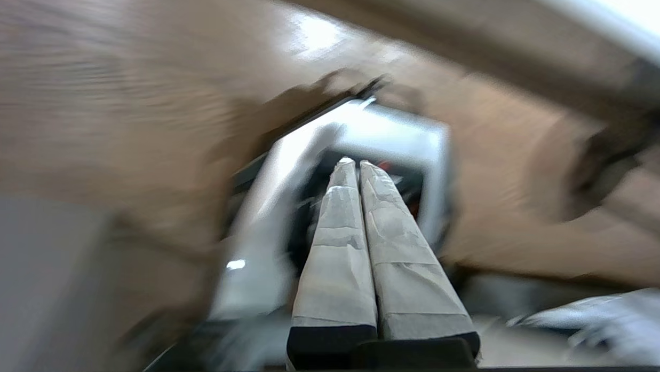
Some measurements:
In camera coordinates, point x=149, y=112 has a depth of 835 mm.
The image puts point x=119, y=131 at a depth of 833 mm.
The straight-line distance between point x=43, y=116 and point x=119, y=131 is 154 mm.
The distance between the lens and point x=321, y=173 is 745 mm.
